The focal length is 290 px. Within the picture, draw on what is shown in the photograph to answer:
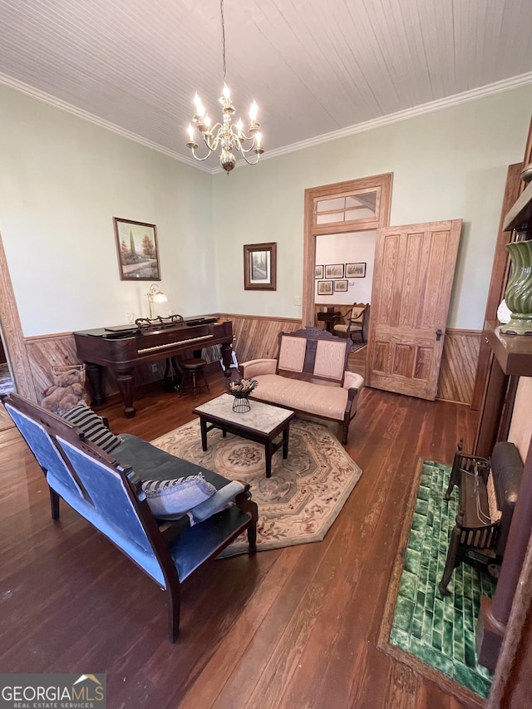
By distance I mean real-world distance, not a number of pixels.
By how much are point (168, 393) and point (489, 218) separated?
14.8ft

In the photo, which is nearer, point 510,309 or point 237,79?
point 510,309

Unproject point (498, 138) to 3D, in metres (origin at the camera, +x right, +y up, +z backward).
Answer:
(2.46, 2.29, -3.04)

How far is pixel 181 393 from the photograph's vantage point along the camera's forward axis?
403 centimetres

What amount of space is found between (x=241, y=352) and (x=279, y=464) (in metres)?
3.22

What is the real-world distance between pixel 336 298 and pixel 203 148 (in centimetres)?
504

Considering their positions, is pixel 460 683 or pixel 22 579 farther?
pixel 22 579

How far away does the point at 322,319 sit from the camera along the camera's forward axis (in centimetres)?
722

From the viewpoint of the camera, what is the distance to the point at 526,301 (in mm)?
1344

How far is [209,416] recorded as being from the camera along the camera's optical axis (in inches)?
97.0

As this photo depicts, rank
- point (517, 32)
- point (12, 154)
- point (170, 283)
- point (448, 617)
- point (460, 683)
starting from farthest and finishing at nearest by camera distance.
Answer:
point (170, 283) → point (12, 154) → point (517, 32) → point (448, 617) → point (460, 683)

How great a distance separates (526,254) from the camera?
1333 millimetres

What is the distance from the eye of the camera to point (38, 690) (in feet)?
3.60

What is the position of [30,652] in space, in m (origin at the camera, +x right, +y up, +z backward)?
(-0.99, -1.24, -1.20)

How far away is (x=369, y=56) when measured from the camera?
252cm

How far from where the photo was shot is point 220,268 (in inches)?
213

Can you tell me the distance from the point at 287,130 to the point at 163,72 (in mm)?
1684

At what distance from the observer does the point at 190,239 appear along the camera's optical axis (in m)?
4.88

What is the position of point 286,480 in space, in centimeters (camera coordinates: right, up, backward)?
(16, -99, -226)

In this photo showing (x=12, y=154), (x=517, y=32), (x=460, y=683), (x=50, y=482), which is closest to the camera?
(x=460, y=683)

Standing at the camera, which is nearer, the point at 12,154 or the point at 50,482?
the point at 50,482

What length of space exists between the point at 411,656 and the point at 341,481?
3.54 ft

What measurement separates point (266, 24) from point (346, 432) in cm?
338
